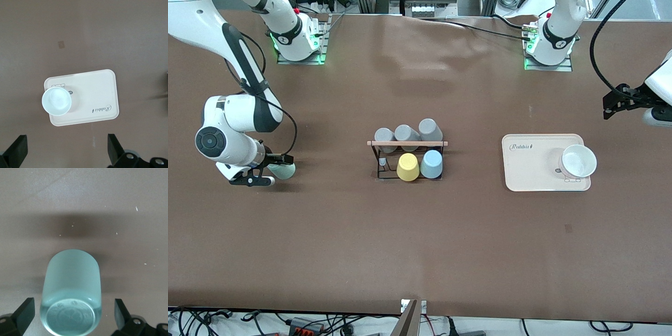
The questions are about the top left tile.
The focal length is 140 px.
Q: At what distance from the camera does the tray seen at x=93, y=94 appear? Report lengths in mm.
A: 591 millimetres
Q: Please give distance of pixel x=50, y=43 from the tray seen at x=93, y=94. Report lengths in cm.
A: 28.5 centimetres
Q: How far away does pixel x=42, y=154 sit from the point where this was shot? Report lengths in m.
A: 0.617 metres
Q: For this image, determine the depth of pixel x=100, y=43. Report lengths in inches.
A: 22.4 inches
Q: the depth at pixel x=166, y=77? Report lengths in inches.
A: 23.4 inches
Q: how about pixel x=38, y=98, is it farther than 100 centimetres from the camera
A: no
